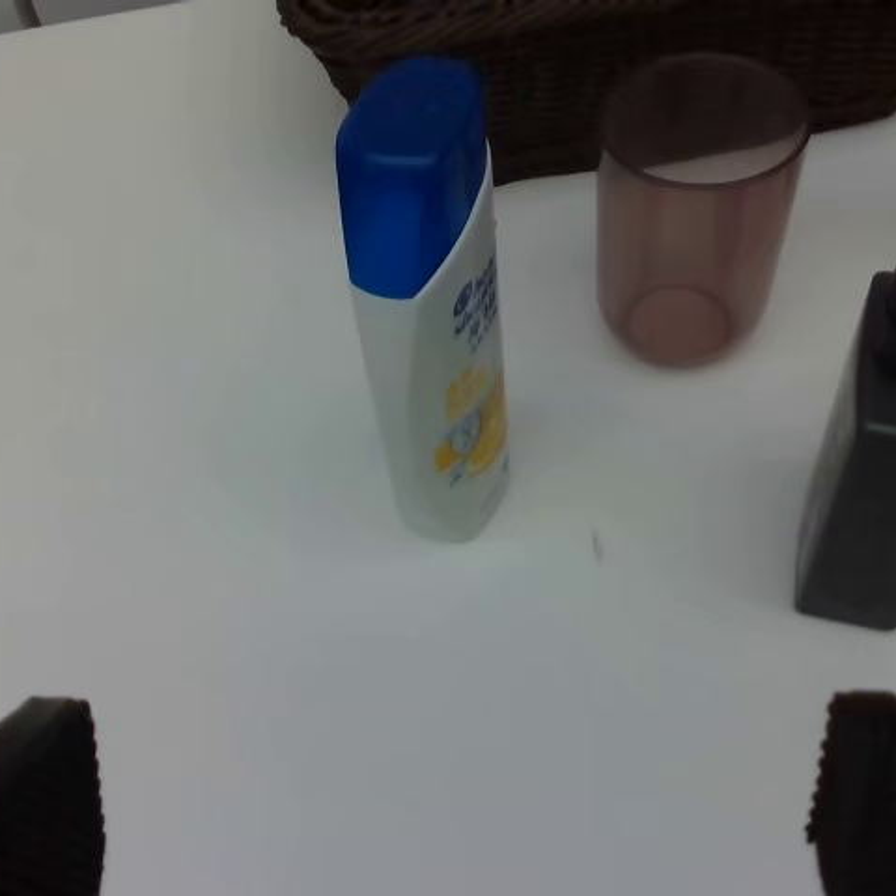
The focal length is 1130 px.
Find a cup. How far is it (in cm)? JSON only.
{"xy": [695, 206], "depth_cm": 37.6}
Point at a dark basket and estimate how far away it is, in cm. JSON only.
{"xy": [572, 58], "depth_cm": 46.4}
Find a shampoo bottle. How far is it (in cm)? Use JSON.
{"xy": [432, 353], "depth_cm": 33.6}
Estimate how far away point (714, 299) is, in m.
0.417
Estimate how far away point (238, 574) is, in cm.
42.2
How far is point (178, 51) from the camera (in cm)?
60.5
